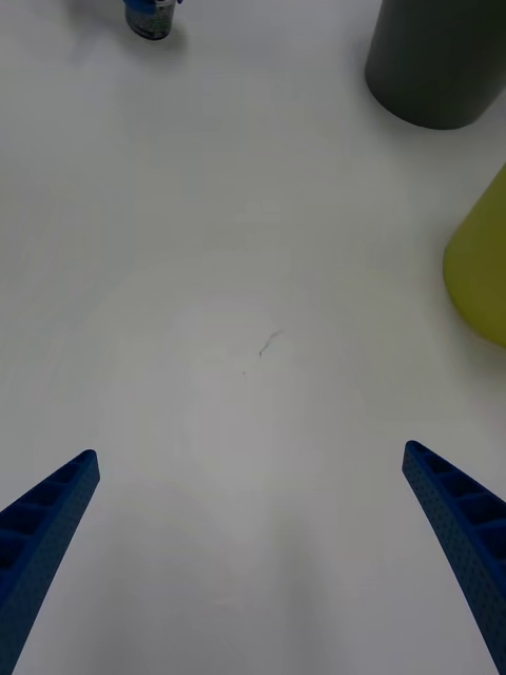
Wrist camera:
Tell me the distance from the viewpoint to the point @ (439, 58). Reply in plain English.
The camera is 432mm from the point @ (439, 58).
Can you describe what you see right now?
I see a mostly bare white surface with a dark gray rounded object and a yellow-green one along the right side, a small blue and dark object at the top, and my two blue gripper fingers at the bottom corners.
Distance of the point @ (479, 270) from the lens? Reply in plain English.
Depth: 360mm.
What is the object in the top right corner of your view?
It's a smooth dark gray object with a rounded base, possibly a cup or container.
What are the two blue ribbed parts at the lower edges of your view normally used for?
Gripping and picking up objects.
